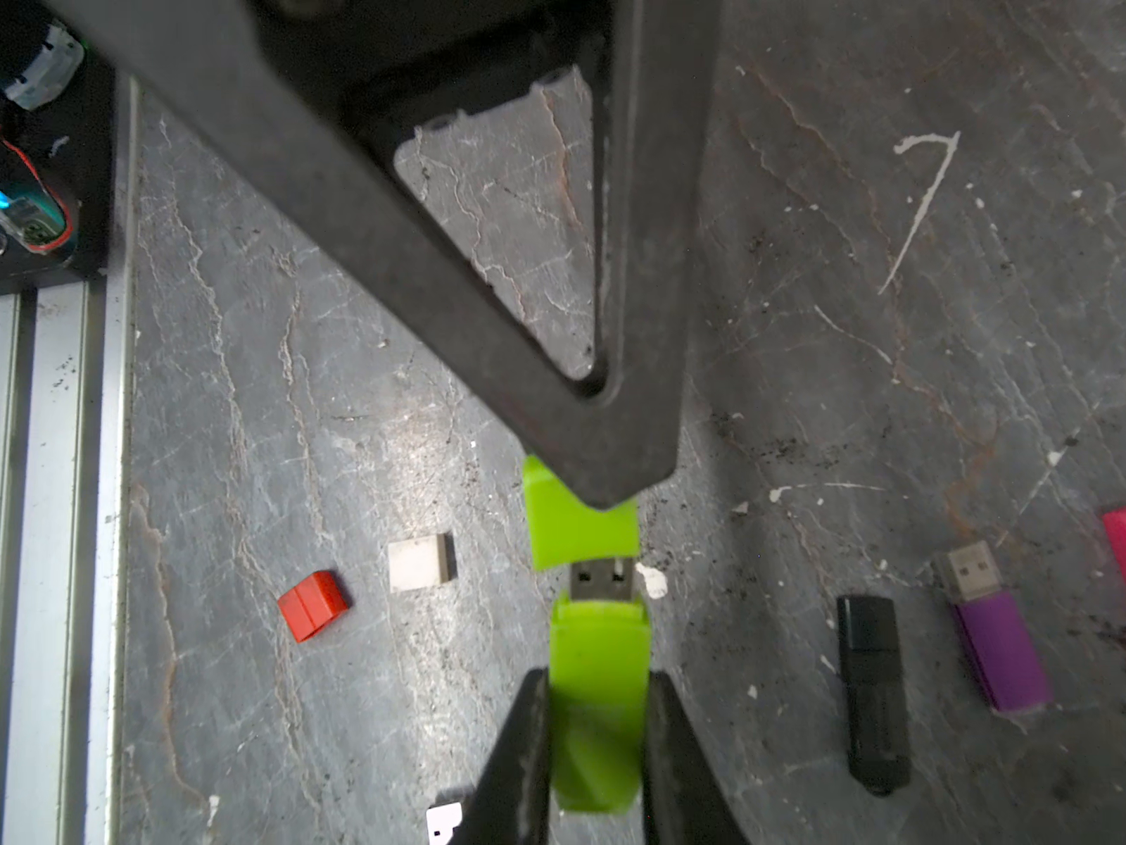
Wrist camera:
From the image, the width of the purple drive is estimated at 1.9 cm.
